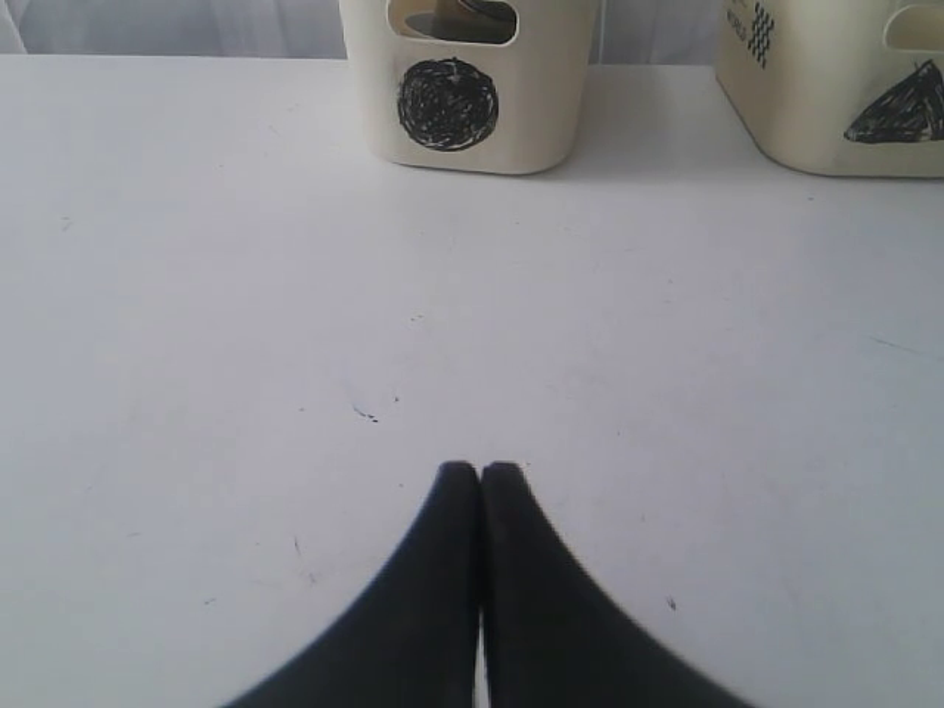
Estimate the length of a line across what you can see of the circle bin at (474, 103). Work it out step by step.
True size: about 14.7 cm
Opposite edges: (357, 87), (581, 87)
Apparent size = 581 - 357 = 224 px
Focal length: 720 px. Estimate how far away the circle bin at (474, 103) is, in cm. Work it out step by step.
Depth = focal length * true size / apparent size = 720 * 14.7 / 224 = 47.2 cm
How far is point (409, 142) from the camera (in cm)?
48.9
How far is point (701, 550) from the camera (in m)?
0.28
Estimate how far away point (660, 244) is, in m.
0.45
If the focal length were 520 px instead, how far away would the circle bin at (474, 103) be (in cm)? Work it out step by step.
Depth = focal length * true size / apparent size = 520 * 14.7 / 224 = 34.1 cm
